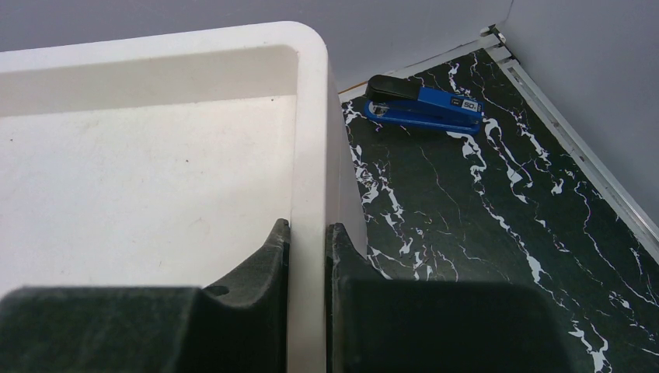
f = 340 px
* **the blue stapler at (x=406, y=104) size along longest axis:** 5.8 in.
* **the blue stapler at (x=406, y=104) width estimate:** 2.0 in.
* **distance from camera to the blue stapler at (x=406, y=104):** 17.1 in.
